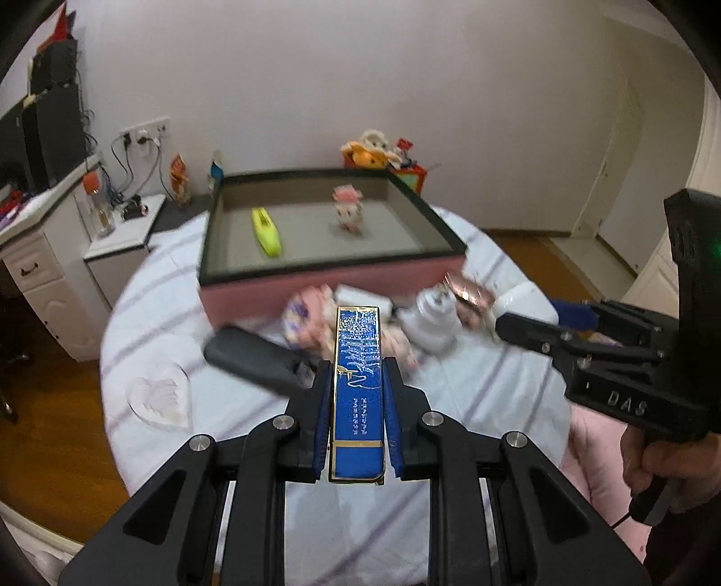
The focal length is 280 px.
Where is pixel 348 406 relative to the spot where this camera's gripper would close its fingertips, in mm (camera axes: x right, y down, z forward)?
(-2, 5, -35)

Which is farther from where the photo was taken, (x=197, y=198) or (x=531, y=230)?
(x=531, y=230)

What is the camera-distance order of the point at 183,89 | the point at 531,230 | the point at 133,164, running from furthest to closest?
1. the point at 531,230
2. the point at 133,164
3. the point at 183,89

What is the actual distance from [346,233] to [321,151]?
0.949 metres

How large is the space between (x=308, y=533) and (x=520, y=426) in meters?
0.199

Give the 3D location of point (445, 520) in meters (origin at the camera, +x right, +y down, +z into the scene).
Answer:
(0.019, 0.046, 0.041)

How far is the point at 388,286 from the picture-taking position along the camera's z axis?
0.934 ft

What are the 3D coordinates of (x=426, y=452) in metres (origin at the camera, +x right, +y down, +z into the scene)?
(0.020, 0.043, 0.066)

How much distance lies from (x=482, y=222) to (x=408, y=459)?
2.036 m

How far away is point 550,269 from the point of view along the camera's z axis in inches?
70.77

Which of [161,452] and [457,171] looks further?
[457,171]

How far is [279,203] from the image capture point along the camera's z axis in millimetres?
405

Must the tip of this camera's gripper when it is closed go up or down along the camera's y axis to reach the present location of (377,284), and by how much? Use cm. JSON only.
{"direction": "up", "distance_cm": 4.7}

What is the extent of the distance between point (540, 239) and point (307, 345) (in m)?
2.684

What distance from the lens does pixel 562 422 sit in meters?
0.204

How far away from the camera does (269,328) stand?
0.251m

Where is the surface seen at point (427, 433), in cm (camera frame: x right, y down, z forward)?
(2.1, 3.9, 7.0)

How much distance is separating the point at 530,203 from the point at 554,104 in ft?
2.775

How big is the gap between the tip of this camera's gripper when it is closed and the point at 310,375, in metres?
0.094

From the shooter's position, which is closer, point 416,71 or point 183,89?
point 183,89

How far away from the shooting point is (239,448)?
67mm

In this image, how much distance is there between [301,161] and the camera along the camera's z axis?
1.127 m

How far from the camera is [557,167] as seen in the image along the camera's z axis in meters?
1.594

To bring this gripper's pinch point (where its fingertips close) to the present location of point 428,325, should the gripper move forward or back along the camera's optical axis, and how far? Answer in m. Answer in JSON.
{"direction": "forward", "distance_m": 0.106}

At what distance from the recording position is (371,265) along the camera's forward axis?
25.8 centimetres

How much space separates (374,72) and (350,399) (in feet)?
4.229

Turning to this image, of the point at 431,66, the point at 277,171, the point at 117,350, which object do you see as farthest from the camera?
the point at 431,66
